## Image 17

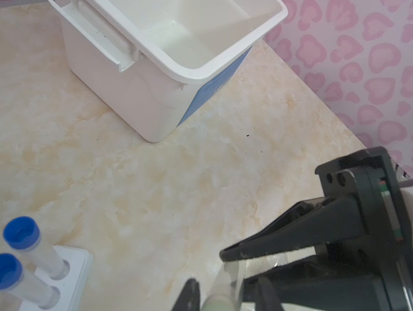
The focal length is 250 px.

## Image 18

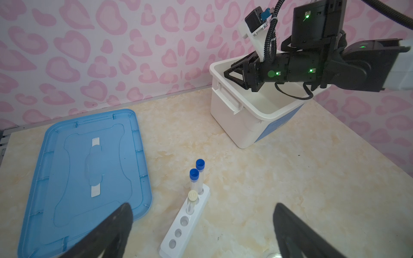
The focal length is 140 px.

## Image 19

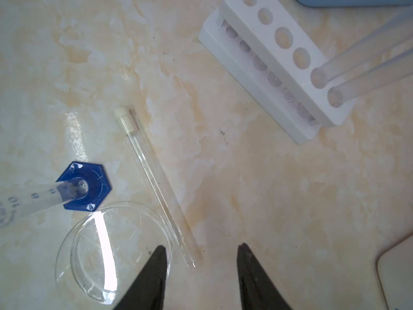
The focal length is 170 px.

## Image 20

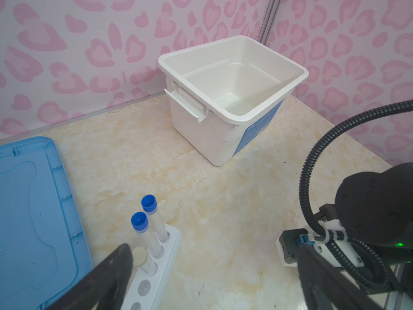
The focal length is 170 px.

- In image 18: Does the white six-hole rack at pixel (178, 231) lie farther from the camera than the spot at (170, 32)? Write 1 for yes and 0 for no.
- 0
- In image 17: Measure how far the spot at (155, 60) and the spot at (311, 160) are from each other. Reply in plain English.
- The spot at (155, 60) and the spot at (311, 160) sit about 41.9 centimetres from each other.
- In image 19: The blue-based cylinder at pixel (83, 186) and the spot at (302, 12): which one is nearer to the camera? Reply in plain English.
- Comparing the blue-based cylinder at pixel (83, 186) with the spot at (302, 12), the nearer to the camera is the blue-based cylinder at pixel (83, 186).
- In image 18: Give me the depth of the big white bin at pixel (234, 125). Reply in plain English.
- By my estimate, the big white bin at pixel (234, 125) is 43.7 centimetres from the camera.
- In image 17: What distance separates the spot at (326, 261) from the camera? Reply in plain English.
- The estimated depth of the spot at (326, 261) from the camera is 16.5 centimetres.
